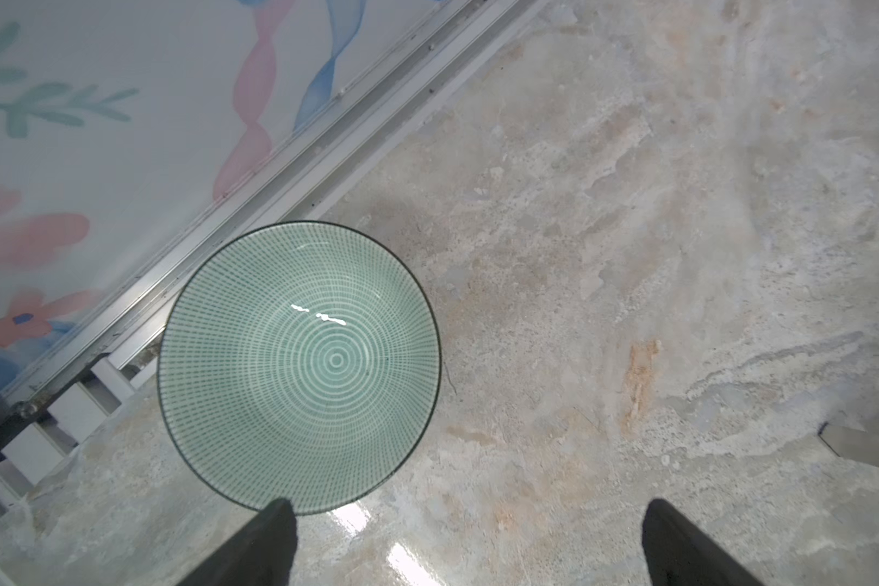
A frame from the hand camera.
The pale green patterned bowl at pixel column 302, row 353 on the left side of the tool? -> Yes.
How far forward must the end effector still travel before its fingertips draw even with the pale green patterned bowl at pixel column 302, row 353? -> 10.6 centimeters.
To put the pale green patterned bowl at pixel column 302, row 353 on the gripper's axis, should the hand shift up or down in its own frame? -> Down.
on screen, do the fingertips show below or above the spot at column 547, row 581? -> Above.
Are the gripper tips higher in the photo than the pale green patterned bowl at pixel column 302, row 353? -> No.
